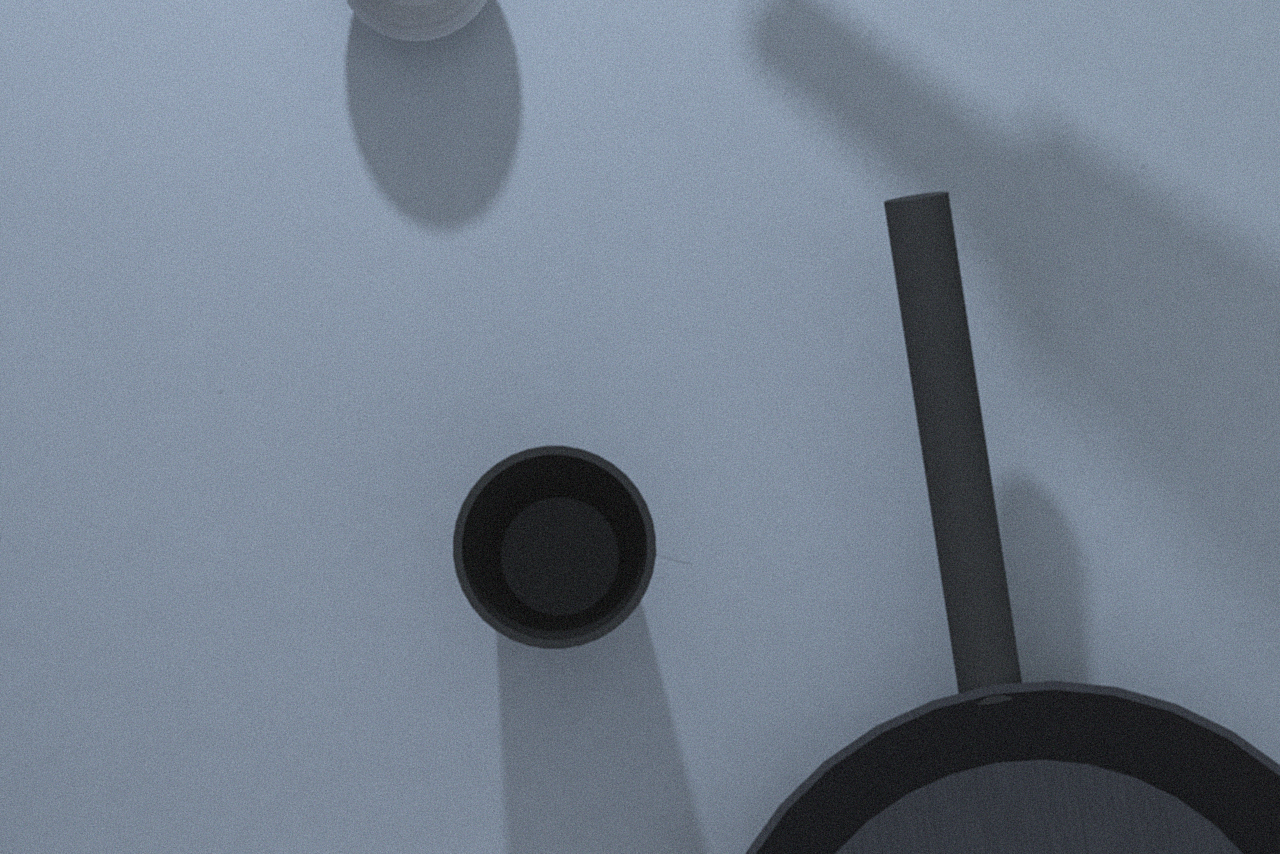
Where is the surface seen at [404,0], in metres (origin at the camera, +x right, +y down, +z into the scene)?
(-0.080, -0.145, 1.397)

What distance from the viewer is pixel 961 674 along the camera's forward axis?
139.0 cm

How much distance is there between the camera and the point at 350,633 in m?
1.431

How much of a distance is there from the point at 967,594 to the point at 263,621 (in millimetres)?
246

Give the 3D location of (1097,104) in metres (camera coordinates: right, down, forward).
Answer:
(0.161, -0.113, 1.444)

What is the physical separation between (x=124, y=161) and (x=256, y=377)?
0.089 metres

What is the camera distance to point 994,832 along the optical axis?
142.2 cm

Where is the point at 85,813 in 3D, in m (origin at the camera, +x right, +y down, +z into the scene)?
(-0.192, 0.134, 1.427)

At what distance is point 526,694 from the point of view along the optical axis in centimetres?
143.0

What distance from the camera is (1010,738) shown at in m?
1.410

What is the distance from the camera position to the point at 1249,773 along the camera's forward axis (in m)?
1.390

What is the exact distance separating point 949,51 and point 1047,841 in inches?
10.95

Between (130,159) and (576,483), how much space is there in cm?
19.8

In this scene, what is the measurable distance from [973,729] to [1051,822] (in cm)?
4.9

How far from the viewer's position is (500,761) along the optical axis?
142.8 cm

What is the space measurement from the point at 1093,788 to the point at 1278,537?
0.358 feet

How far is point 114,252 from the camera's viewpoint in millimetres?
1441

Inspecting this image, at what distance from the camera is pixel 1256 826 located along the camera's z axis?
140.7cm
